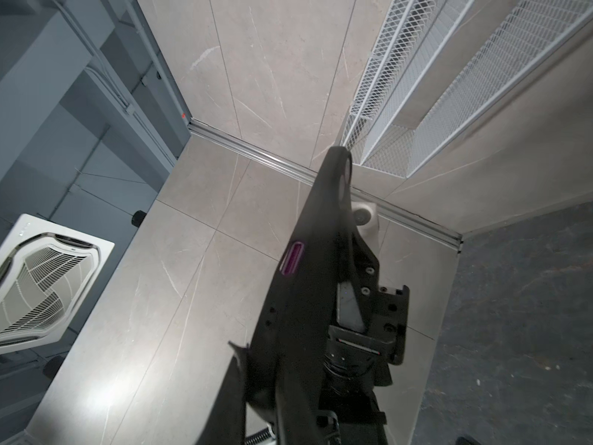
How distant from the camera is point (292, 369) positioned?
8.2cm

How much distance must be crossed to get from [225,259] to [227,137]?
1.312 feet

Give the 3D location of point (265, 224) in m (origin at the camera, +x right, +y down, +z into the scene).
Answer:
(-0.109, 0.007, 0.816)

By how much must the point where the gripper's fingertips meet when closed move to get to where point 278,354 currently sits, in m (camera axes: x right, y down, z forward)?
(0.008, -0.007, -0.004)

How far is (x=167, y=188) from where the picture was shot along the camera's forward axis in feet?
2.679

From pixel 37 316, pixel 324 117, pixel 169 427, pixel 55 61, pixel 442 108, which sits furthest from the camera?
pixel 37 316

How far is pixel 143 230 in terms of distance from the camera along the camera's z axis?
2.539 ft

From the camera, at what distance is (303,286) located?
112 millimetres

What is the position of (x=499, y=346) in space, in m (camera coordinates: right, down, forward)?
(0.376, 0.220, 0.532)

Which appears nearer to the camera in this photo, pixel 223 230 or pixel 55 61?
pixel 223 230

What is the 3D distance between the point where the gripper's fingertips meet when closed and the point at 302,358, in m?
0.025

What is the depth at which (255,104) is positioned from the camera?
0.652 metres

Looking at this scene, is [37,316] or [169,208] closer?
[169,208]

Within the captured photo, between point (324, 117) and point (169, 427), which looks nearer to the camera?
point (324, 117)

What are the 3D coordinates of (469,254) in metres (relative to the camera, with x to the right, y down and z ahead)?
(0.441, 0.078, 0.724)

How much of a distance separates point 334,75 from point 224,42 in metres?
0.241

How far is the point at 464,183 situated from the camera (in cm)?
62.7

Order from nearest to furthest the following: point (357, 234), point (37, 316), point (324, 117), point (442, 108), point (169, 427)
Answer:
1. point (357, 234)
2. point (442, 108)
3. point (324, 117)
4. point (169, 427)
5. point (37, 316)

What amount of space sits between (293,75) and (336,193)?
1.525ft

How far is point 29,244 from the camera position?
4.669 ft

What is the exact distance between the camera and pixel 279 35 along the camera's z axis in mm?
455

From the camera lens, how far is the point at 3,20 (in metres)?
1.320

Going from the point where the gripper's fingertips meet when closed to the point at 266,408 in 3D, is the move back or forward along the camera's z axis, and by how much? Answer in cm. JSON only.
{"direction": "back", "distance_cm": 2.4}

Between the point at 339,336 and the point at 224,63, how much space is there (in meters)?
0.597

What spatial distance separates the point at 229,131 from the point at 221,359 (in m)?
0.684

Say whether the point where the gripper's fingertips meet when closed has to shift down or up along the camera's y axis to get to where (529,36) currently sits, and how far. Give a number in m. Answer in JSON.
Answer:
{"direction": "up", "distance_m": 0.220}

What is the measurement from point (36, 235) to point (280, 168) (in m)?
1.830
